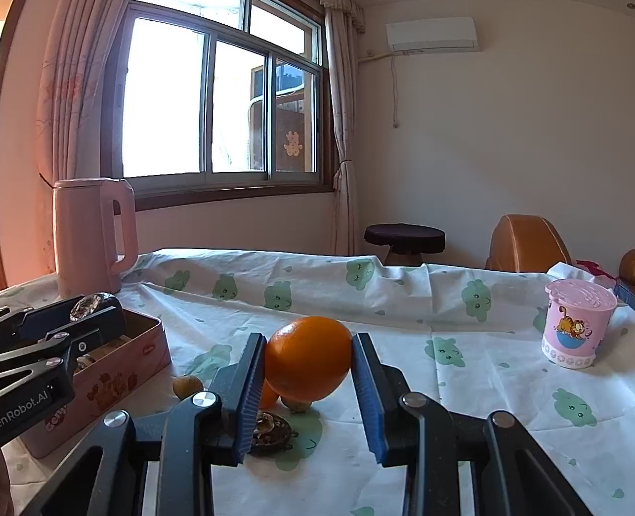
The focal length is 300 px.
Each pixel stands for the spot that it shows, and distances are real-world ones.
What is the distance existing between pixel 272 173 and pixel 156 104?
3.028 ft

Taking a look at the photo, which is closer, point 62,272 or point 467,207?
point 62,272

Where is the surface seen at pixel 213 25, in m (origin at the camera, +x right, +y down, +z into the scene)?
(-0.581, -1.346, 1.296)

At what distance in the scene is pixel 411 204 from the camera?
7.988ft

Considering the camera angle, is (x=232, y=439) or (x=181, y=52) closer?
(x=232, y=439)

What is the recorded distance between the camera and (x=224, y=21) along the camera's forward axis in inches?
55.08

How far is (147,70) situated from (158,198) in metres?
0.671

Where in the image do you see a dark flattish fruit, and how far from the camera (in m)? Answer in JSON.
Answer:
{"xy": [271, 432], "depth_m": 0.186}

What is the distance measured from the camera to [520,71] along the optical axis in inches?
65.84

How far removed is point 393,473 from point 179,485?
0.177m

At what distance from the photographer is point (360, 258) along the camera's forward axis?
18.61 inches

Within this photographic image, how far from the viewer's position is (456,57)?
1926 millimetres

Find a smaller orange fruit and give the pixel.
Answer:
(268, 395)

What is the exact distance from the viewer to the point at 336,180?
241.2 cm

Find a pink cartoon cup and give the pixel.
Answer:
(577, 323)

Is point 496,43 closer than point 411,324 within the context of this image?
No

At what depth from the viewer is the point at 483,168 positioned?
6.767 feet

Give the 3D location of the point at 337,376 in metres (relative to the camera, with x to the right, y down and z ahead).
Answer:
(0.008, 0.046, 0.111)

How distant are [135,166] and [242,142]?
0.750 meters

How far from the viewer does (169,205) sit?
4.251 feet
